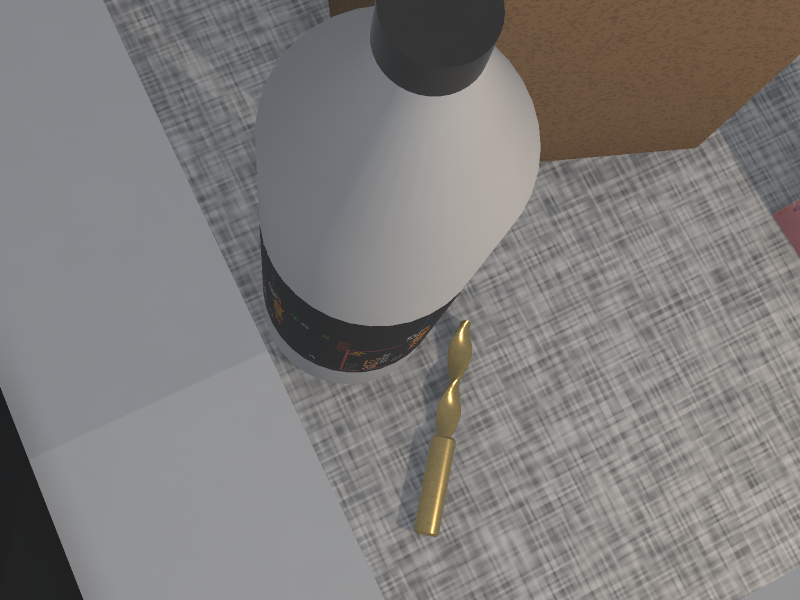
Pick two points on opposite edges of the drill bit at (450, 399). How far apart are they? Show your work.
Physical size ~ 11.1 cm
Edges: (425, 534), (466, 320)
Size in pixels = sqrt((466 - 425)**2 + (534 - 320)**2) = 218 px
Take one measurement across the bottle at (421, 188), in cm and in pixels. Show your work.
Physical size ~ 8.6 cm
Edges: (258, 197), (534, 183)
Size in pixels = sqrt((534 - 258)**2 + (197 - 183)**2) = 276 px
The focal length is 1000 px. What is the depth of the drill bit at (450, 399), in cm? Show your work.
Depth = focal length * physical size / size in pixels = 1000 * 11.1 / 218 = 50.9 cm
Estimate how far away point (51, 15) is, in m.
1.345
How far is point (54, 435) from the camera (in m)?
1.226
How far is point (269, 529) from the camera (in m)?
1.233
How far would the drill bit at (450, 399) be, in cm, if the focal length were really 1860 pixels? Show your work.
Depth = focal length * physical size / size in pixels = 1860 * 11.1 / 218 = 94.7 cm
